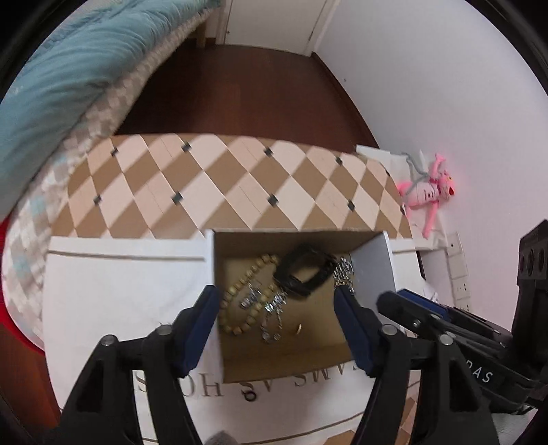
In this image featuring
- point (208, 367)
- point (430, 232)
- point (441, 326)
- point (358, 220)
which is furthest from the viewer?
point (430, 232)

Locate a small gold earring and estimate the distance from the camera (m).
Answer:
(299, 329), 0.213 m

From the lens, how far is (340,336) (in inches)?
8.73

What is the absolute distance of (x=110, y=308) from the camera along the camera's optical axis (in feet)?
0.548

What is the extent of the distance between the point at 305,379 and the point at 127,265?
0.775ft

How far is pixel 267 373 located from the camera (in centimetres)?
13.9

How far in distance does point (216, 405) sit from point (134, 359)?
0.161m

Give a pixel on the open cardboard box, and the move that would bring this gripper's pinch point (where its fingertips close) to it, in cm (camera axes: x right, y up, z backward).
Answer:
(372, 260), offset (11.0, 0.3, -9.0)

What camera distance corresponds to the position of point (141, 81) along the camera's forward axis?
0.352 m

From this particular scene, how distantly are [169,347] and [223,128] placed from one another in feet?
3.241

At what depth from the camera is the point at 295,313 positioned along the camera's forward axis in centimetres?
21.9

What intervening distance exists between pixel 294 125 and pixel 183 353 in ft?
3.713

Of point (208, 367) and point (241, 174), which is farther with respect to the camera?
point (241, 174)

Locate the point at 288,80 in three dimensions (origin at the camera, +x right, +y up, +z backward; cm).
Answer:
(9.0, 107.3, -120.2)

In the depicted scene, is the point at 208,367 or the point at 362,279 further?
the point at 362,279

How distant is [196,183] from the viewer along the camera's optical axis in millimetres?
248

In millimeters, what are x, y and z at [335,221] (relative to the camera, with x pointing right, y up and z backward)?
(83, 16, -280)

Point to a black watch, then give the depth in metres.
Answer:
[303, 274], 0.239 metres

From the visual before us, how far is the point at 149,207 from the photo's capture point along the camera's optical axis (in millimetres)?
221

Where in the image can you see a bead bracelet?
(240, 301)

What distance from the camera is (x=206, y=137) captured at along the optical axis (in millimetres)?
277
